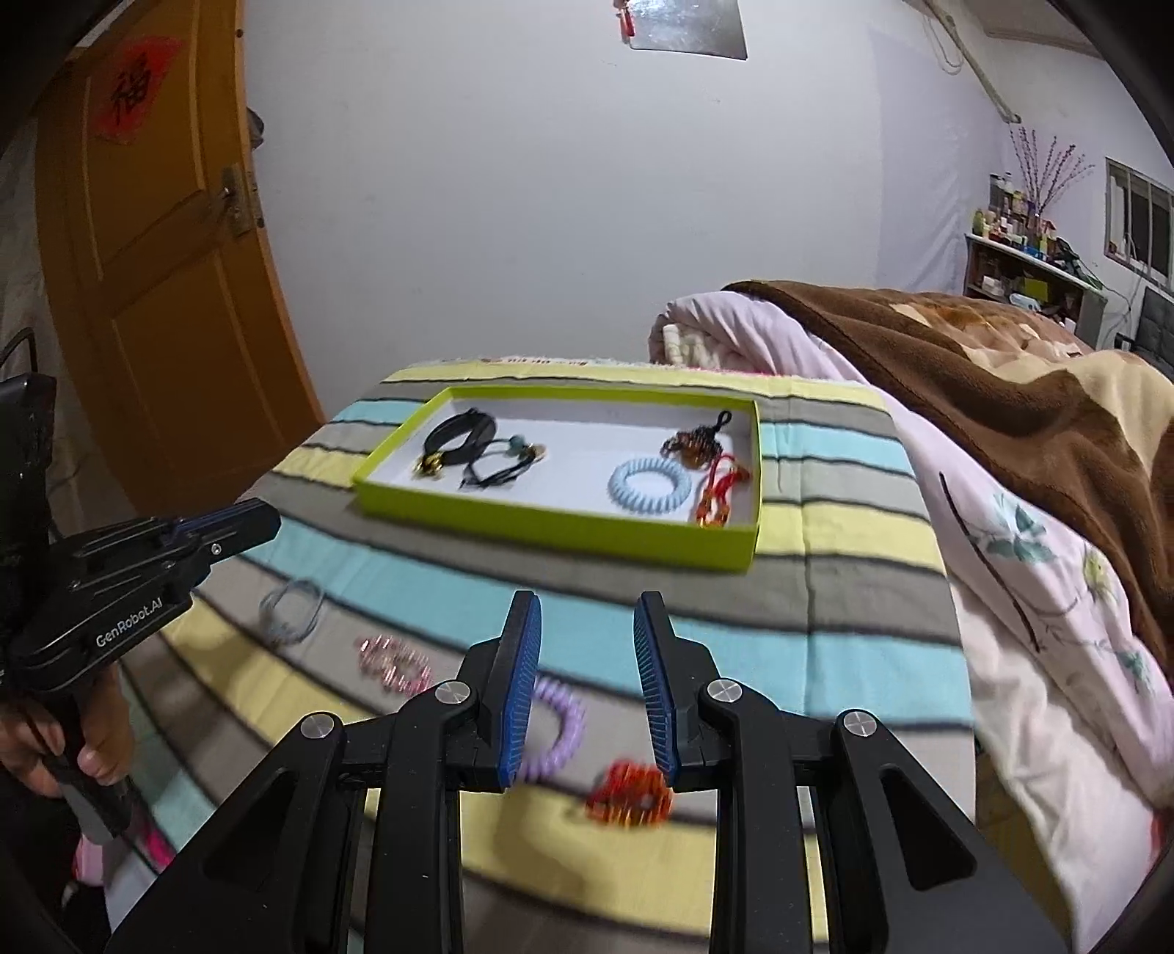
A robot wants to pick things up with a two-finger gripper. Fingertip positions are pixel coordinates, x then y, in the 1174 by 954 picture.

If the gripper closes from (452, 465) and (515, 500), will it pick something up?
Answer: No

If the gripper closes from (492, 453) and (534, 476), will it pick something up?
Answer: Yes

